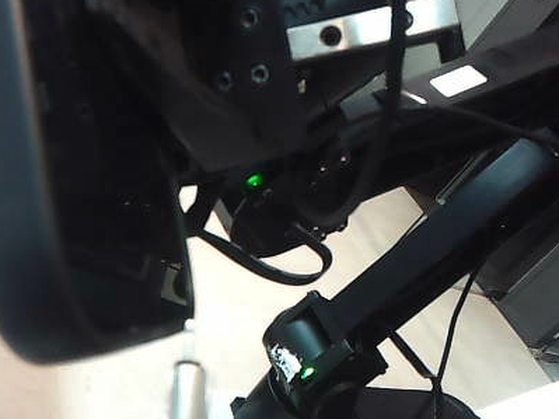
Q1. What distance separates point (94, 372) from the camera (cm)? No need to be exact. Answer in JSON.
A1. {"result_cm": 159}

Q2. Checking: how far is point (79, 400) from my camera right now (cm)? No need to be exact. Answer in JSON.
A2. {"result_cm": 150}

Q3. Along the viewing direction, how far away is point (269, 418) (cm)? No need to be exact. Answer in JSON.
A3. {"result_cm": 52}

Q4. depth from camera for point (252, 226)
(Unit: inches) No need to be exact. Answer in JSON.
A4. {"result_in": 13}

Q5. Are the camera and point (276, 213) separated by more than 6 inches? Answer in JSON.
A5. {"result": true}

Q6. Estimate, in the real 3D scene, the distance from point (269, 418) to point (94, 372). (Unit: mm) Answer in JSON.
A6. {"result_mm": 1187}

